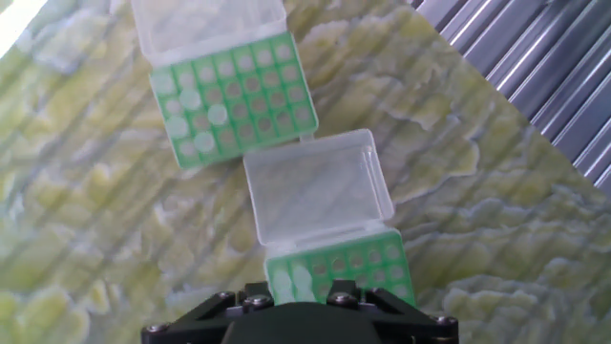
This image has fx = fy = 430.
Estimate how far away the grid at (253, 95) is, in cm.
35.3
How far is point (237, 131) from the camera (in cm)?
36.1
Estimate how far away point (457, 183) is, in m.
0.53
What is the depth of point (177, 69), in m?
0.35
